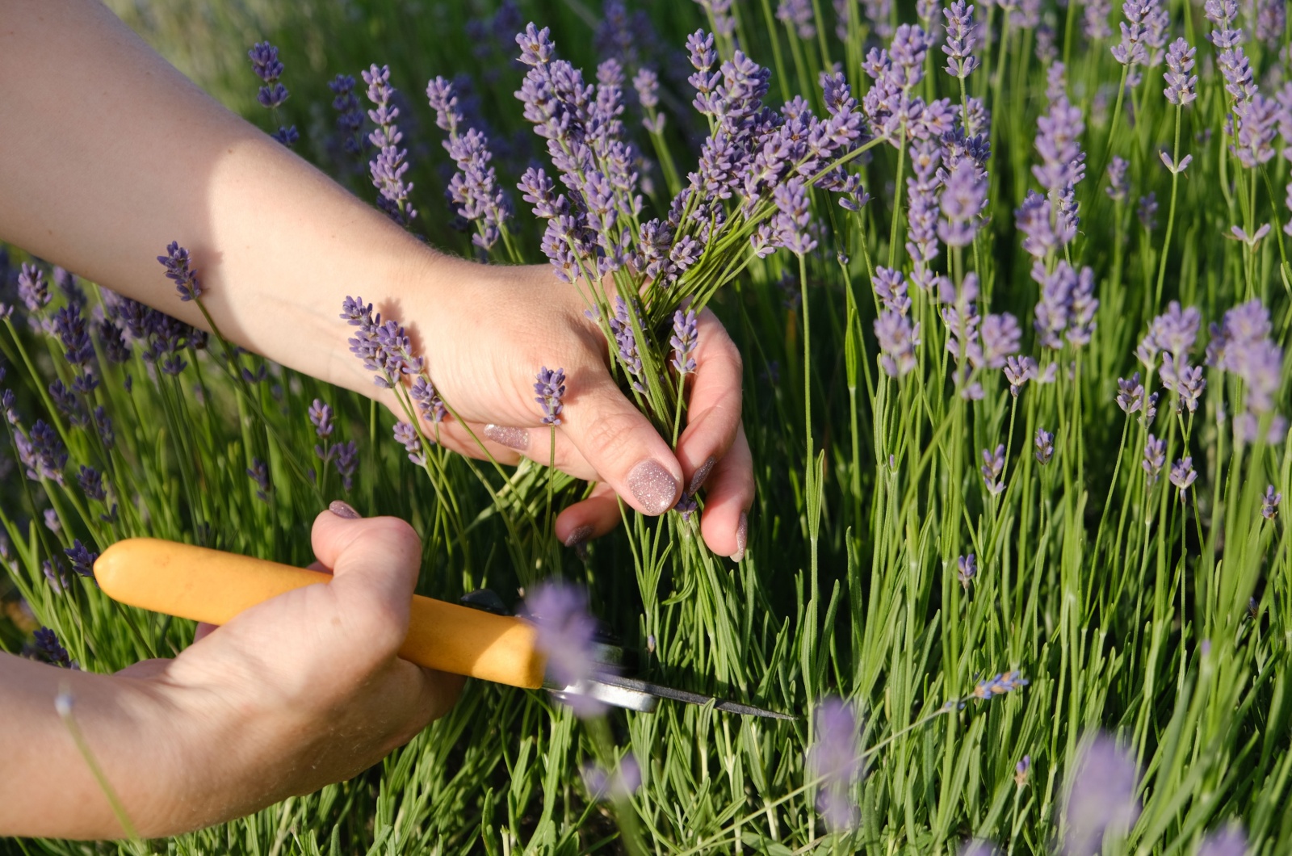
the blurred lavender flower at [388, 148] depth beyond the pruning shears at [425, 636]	77 mm
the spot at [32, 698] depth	369 mm
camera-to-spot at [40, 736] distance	366 mm
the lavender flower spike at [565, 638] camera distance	345 mm
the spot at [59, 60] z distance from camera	478 mm
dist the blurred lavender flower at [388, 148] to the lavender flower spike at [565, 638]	214 mm
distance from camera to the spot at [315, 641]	379 mm
